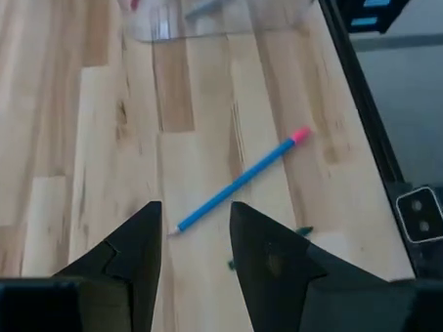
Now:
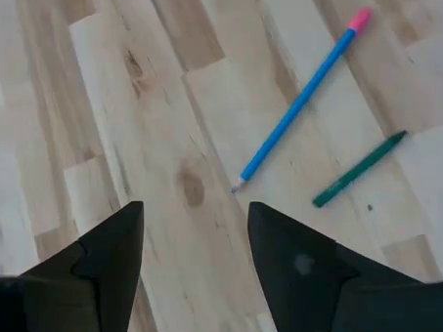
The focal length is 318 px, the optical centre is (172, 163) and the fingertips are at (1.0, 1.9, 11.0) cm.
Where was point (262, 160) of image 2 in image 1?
[198, 218]
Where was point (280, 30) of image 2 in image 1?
[241, 124]
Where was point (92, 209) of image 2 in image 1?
[46, 219]
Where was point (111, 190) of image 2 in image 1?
[68, 208]
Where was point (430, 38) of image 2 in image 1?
[347, 165]
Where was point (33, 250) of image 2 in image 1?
out of view
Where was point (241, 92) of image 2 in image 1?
[198, 160]
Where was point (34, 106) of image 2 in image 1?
[30, 119]
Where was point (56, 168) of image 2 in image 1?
[28, 174]
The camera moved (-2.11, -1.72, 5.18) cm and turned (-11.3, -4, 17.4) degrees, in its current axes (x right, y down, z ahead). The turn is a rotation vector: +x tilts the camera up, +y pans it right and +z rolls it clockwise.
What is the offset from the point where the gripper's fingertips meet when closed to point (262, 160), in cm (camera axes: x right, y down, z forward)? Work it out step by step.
Same point in image 1: (198, 218)
Lens distortion: small
Corrected for the turn = (198, 218) rotated by (11.3, 4, -17.4) degrees = (226, 142)
Shift in x = 226 - 262 = -36 px
Pixels from centre = 226 - 172 = 54 px
Depth = (focal length * move right - pixels from centre * move ahead) / shift = (318 * (-2.11) - 54 * 5.18) / (-36) = (-670.98 - 279.72) / (-36) = -950.7 / (-36) = 26.4 cm
Right of the camera = (x - centre x) * depth / focal length = (262 - 172) * 26.4 / 318 = 7.5 cm
Down from the camera = (y - centre y) * depth / focal length = (160 - 163) * 26.4 / 318 = -0.2 cm
Offset = (right, down, depth) - fingertips = (7.5, -0.2, 26.4) - (1.0, 1.9, 11.0) = (6.5, -2.1, 15.4) cm
Would the fingertips close on that exact spot? no
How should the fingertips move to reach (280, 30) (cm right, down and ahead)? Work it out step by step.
Same point in image 1: (241, 124)
Lens distortion: small
Corrected for the turn = (241, 124) rotated by (11.3, 4, -17.4) degrees = (243, 33)
Shift in x = 243 - 280 = -37 px
Pixels from centre = 243 - 172 = 71 px
Depth = (focal length * move right - pixels from centre * move ahead) / shift = (318 * (-2.11) - 71 * 5.18) / (-37) = (-670.98 - 367.78) / (-37) = -1038.76 / (-37) = 28.1 cm
Right of the camera = (x - centre x) * depth / focal length = (280 - 172) * 28.1 / 318 = 9.5 cm
Down from the camera = (y - centre y) * depth / focal length = (30 - 163) * 28.1 / 318 = -11.8 cm
Offset = (right, down, depth) - fingertips = (9.5, -11.8, 28.1) - (1.0, 1.9, 11.0) = (8.5, -13.7, 17.1) cm
Would the fingertips close on that exact spot? no
